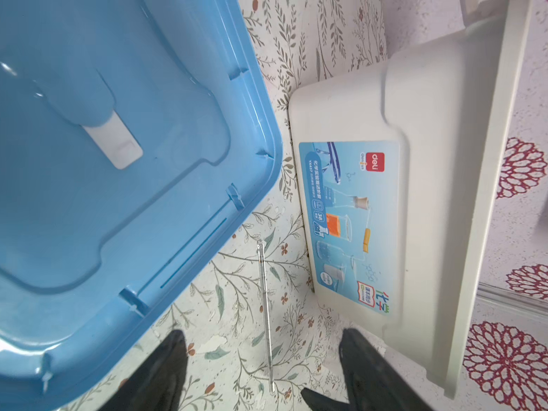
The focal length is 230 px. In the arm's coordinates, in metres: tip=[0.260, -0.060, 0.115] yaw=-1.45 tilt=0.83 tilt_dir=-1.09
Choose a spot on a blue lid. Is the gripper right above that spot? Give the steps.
Blue lid: at (89, 85)
Where the gripper would land: (155, 262)
Error right in the image: about -0.026 m
Error up in the image: about 0.104 m
Image right, in the arm's axes = (cos(yaw), sin(yaw)) = (cos(-1.45), sin(-1.45)) = (0.121, -0.993)
Image up, in the arm's axes = (-sin(yaw), cos(yaw)) = (0.993, 0.121)
Move = error right * image right + error up * image up = -0.026 * (0.121, -0.993) + 0.104 * (0.993, 0.121) = (0.100, 0.038) m
Goal = tip + move = (0.260, -0.060) + (0.100, 0.038) = (0.360, -0.022) m
Distance to move = sqrt(0.100^2 + 0.038^2) = 0.107 m
Lined up (within 0.02 m)? 0.107 >= 0.02, so no
